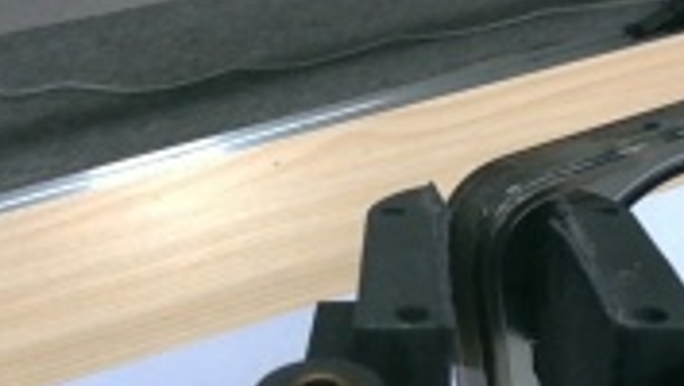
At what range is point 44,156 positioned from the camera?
4.270ft

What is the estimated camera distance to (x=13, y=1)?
1.57 meters

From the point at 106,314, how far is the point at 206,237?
46 millimetres

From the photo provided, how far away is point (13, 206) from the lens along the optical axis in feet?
4.05

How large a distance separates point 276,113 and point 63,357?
3.487 ft

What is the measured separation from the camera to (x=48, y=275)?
0.32 meters

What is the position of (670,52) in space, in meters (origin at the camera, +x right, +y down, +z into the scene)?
(0.159, -0.068, 0.393)

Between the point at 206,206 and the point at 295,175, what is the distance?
3.7cm

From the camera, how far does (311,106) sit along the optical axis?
1.35m

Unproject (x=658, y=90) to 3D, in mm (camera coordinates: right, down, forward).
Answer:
(145, -47, 371)

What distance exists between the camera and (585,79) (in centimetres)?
37.9

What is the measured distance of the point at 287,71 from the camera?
4.631 feet

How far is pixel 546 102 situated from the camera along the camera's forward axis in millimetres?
369

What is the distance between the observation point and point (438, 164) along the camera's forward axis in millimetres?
345

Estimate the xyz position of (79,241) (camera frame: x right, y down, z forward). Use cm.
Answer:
(-9.9, 1.9, 33.1)

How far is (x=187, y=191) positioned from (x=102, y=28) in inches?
49.15
